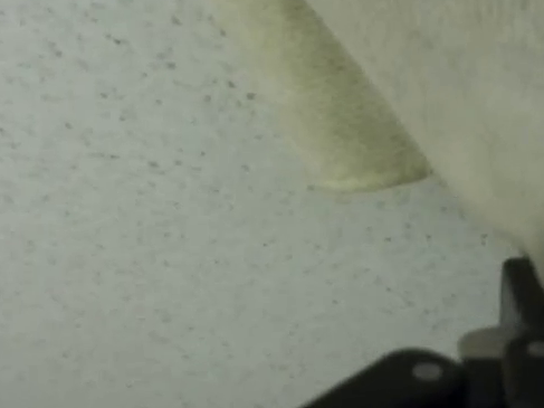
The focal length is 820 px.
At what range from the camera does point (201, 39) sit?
20.4 centimetres

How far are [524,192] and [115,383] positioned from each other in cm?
23.7

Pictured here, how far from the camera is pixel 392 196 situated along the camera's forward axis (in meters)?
0.228

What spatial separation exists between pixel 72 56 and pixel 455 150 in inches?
4.22

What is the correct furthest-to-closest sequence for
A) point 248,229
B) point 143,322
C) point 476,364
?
point 143,322 → point 248,229 → point 476,364

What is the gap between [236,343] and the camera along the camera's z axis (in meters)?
0.303

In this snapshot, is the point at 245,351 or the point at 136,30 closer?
the point at 136,30

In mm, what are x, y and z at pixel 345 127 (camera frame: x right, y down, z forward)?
(17, -18, 188)

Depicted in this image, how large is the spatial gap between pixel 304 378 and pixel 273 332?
0.031 m

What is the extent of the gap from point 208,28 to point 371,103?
4.6 centimetres

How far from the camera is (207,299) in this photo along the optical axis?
286 millimetres

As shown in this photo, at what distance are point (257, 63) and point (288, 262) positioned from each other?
3.45 inches

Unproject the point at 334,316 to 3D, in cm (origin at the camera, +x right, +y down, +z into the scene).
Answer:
(2.2, 3.8, 27.8)

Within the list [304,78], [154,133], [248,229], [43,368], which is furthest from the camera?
[43,368]

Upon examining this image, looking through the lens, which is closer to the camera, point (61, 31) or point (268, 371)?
point (61, 31)

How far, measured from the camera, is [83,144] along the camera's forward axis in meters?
0.241

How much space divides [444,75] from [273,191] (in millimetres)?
95

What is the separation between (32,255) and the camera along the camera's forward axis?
289 mm

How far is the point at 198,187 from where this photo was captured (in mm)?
244

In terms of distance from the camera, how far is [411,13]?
14.9 cm

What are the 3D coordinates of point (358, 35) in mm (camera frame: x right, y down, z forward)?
(17, -33, 160)

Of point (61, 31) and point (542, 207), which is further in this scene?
point (61, 31)

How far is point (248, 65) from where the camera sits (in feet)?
0.644
